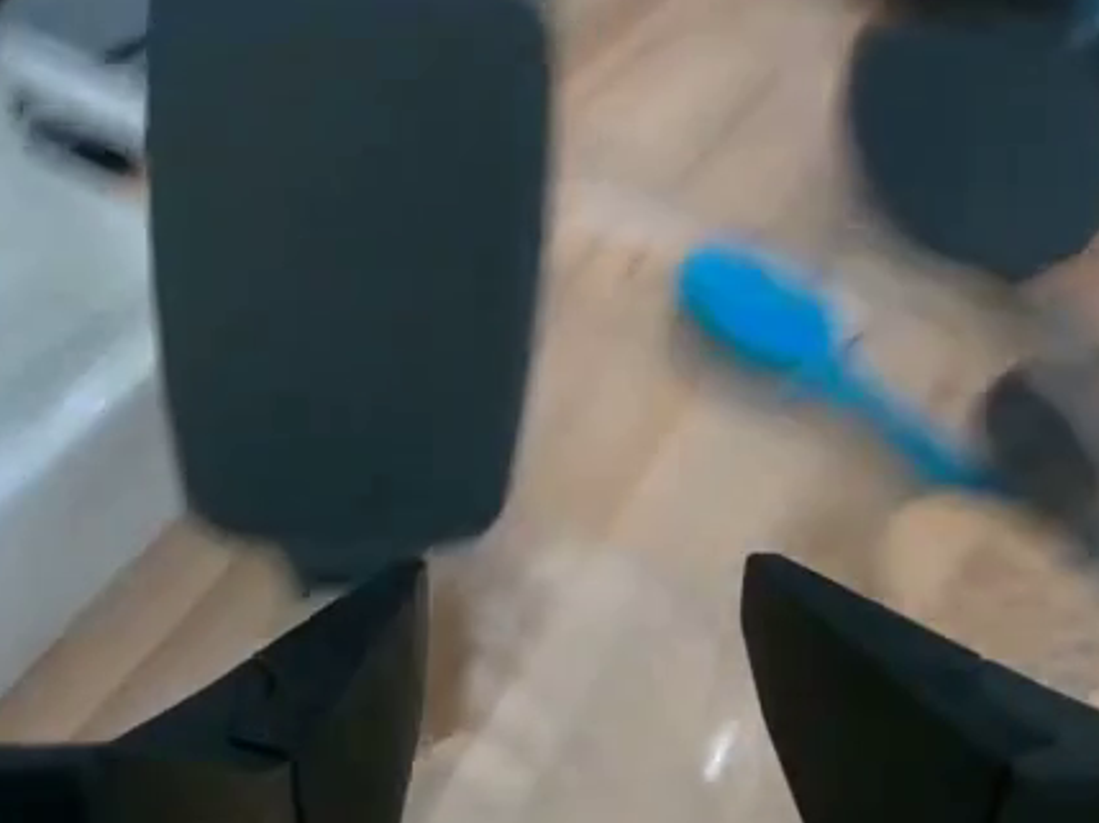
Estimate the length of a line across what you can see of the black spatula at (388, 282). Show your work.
Actual span: about 7.0 cm
Edge pixels: (154, 282), (536, 282)
Span in pixels = 536 - 154 = 382 px
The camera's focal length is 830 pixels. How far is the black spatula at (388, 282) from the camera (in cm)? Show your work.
Depth = focal length * actual span / span in pixels = 830 * 7.0 / 382 = 15.2 cm
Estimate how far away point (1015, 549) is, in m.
0.227
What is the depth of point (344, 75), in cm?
15.5
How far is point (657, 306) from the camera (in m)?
0.298
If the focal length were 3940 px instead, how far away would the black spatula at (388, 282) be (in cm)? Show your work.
Depth = focal length * actual span / span in pixels = 3940 * 7.0 / 382 = 72.2 cm
